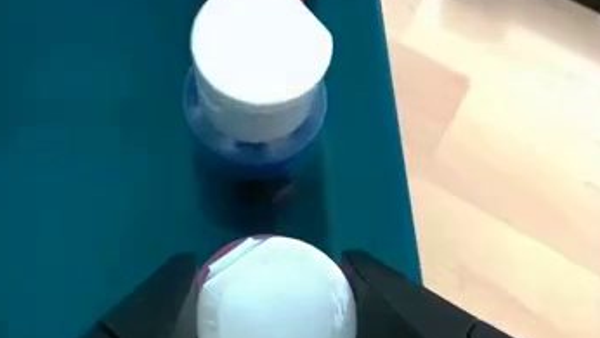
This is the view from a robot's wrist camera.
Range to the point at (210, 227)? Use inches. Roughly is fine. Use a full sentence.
Seen from the camera, the point at (210, 227) lies at a depth of 8 inches.
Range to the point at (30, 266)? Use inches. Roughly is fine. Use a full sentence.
Seen from the camera, the point at (30, 266) lies at a depth of 7 inches.
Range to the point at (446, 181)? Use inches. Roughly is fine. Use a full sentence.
Seen from the camera, the point at (446, 181) lies at a depth of 8 inches.
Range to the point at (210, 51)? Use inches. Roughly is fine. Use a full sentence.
Seen from the camera, the point at (210, 51) lies at a depth of 4 inches.
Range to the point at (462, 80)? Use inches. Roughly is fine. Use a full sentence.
Seen from the camera, the point at (462, 80) lies at a depth of 9 inches.
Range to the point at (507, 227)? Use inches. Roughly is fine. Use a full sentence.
Seen from the camera, the point at (507, 227) lies at a depth of 8 inches.
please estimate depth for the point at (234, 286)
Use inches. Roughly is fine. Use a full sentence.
The range from the camera to the point at (234, 286) is 4 inches.
